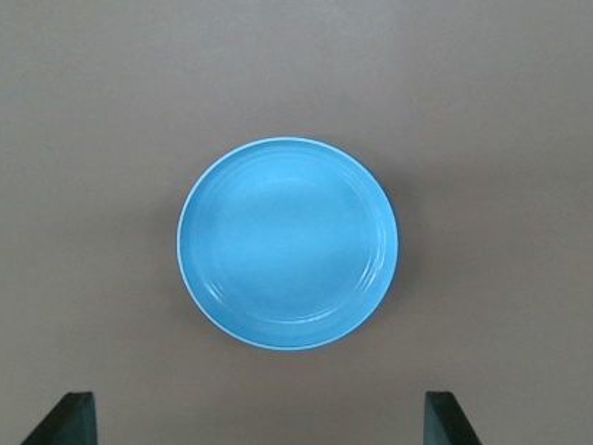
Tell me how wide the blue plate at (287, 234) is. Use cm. 19.6
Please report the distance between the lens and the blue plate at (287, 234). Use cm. 51.5
